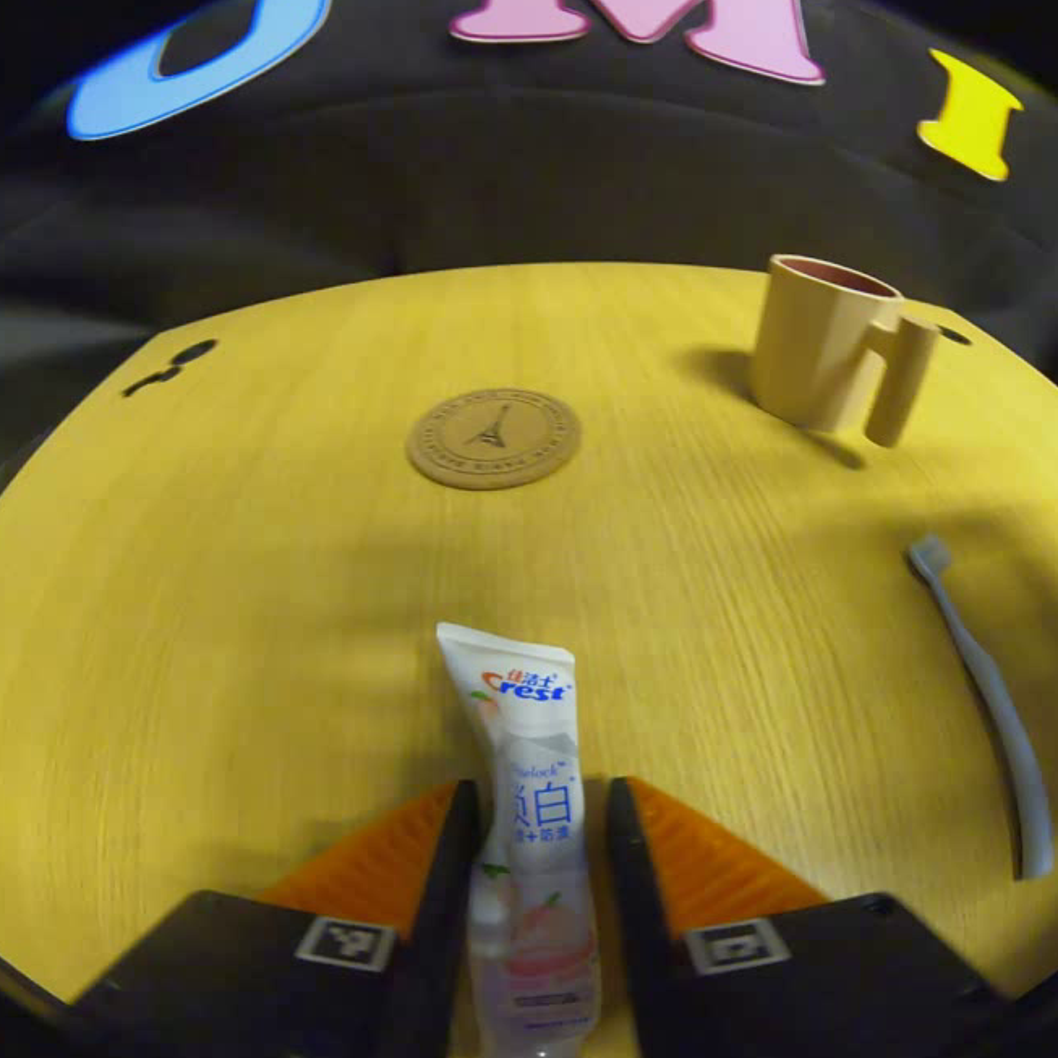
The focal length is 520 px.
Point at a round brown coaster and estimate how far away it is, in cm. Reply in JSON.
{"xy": [493, 439], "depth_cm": 24.9}
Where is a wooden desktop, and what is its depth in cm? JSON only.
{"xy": [159, 631], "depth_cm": 17.8}
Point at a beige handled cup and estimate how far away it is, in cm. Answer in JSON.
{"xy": [817, 345], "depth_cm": 21.7}
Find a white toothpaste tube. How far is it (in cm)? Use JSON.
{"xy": [525, 742], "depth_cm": 13.3}
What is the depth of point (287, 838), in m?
0.129
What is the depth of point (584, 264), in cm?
46.3
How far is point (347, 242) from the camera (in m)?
0.407
